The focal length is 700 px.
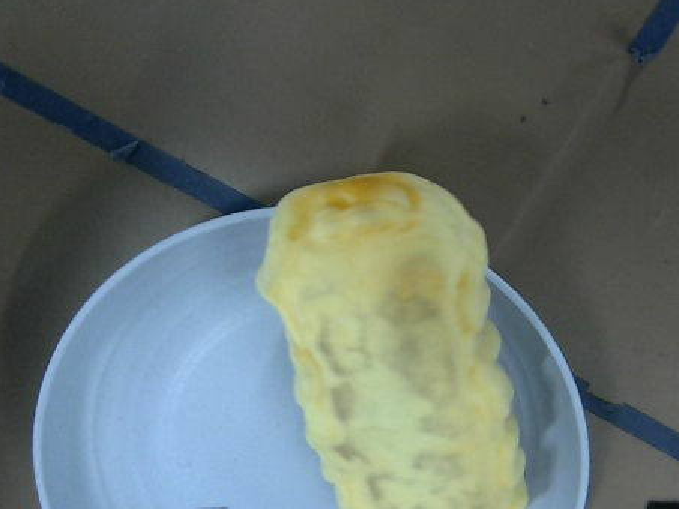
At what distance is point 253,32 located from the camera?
0.241 meters

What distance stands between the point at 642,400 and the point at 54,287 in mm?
227

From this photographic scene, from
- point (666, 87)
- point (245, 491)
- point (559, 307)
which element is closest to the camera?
point (666, 87)

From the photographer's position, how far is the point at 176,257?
24.0 centimetres

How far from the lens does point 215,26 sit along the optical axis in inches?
9.49

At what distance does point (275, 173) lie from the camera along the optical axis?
25.2 cm

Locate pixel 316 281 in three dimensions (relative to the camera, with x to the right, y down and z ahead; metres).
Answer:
(-0.006, 0.007, 0.192)

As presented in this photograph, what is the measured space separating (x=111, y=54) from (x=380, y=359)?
0.463 feet

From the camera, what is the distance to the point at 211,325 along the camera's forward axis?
10.33 inches

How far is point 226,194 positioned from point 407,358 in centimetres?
9.7

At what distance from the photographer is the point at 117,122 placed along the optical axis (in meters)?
0.251

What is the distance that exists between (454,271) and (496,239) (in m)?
0.069

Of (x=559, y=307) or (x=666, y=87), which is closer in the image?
(x=666, y=87)

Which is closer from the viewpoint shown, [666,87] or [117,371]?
[666,87]

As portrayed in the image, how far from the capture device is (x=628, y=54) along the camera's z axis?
0.766 ft

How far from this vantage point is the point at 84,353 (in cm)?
25.2

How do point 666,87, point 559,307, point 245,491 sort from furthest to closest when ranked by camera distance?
point 245,491, point 559,307, point 666,87

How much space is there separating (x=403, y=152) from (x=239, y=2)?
0.074m

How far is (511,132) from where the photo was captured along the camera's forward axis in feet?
0.794

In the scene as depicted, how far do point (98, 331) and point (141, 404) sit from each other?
37mm

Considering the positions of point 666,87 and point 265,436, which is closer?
point 666,87

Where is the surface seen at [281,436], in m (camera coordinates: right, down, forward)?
(-0.022, 0.071, 0.273)

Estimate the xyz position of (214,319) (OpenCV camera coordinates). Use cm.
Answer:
(-4.6, 2.4, 26.2)
